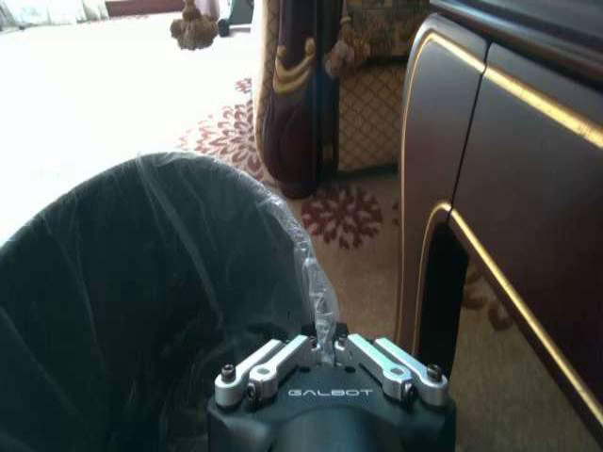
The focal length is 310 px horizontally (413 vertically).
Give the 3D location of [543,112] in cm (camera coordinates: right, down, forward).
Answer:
(13.5, -5.2, 17.3)

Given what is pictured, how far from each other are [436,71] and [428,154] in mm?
57

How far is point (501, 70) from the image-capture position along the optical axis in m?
0.20

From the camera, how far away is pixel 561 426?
1.498 ft

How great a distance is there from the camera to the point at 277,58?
0.68 m

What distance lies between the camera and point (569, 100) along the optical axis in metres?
0.16

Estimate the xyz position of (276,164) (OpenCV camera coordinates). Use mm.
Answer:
(-73, -133, 789)

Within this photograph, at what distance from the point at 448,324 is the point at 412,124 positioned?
6.97 inches

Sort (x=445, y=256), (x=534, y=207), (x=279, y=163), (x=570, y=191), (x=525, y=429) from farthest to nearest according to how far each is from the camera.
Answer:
(x=279, y=163), (x=525, y=429), (x=445, y=256), (x=534, y=207), (x=570, y=191)

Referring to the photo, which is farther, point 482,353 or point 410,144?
point 482,353

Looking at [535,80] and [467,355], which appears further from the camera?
[467,355]

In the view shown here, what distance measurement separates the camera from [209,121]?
119.6 cm

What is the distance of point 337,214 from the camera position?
2.639 ft

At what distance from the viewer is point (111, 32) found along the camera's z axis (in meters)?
2.26

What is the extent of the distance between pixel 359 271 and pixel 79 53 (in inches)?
85.06

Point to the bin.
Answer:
(141, 302)

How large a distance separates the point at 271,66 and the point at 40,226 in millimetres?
572

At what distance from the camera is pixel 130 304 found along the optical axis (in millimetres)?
244
